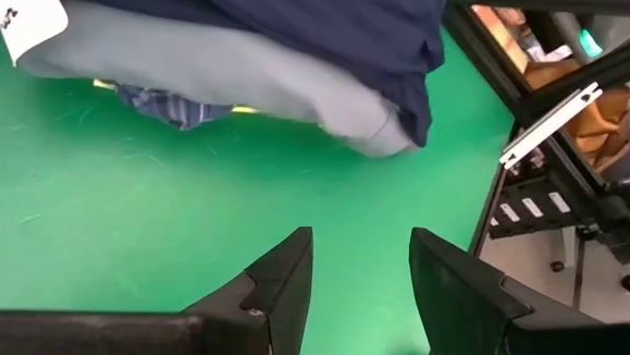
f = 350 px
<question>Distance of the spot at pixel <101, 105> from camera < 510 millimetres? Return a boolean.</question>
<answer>True</answer>
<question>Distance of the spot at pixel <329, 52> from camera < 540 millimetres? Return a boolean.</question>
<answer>True</answer>
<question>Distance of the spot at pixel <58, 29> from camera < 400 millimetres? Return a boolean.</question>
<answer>True</answer>
